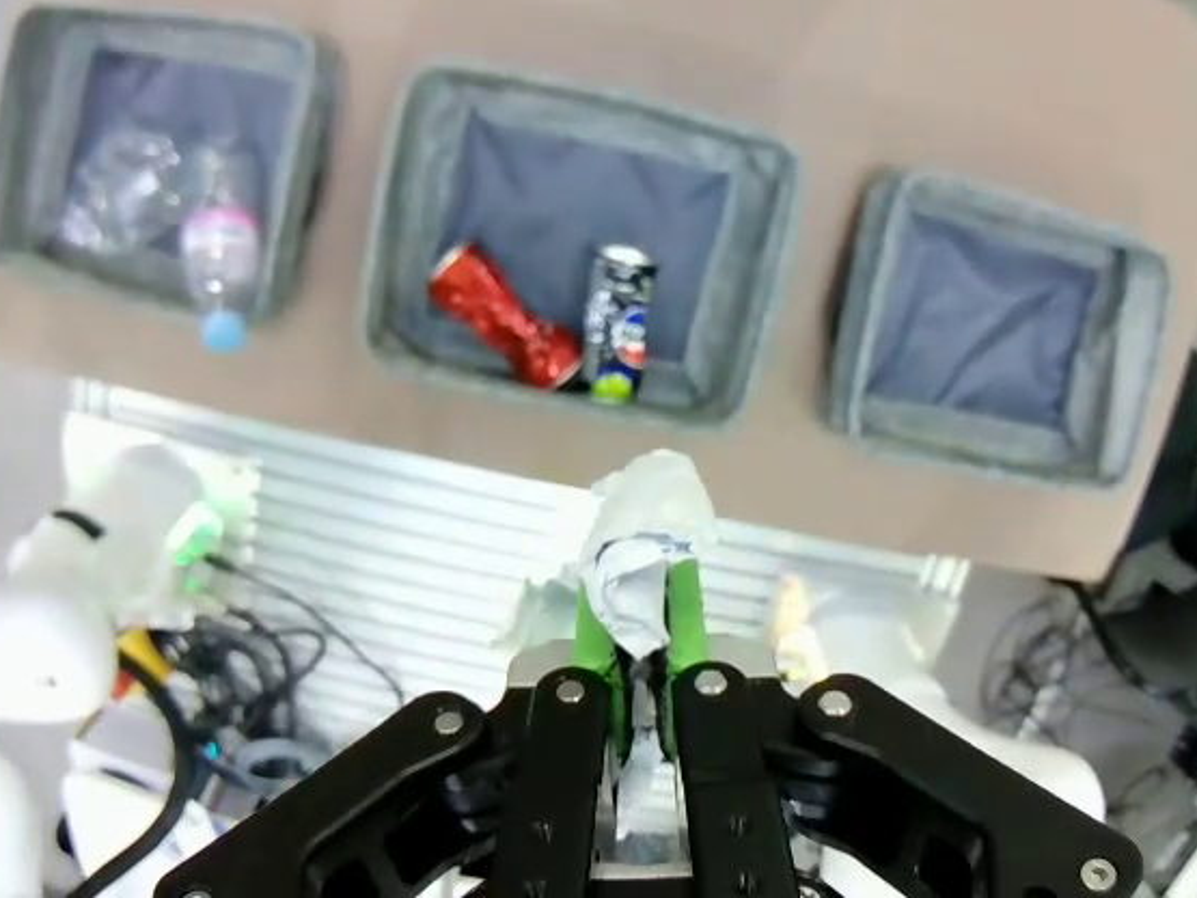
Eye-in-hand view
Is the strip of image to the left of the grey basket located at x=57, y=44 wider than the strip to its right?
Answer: No.
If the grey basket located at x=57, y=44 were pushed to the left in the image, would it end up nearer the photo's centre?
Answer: No.
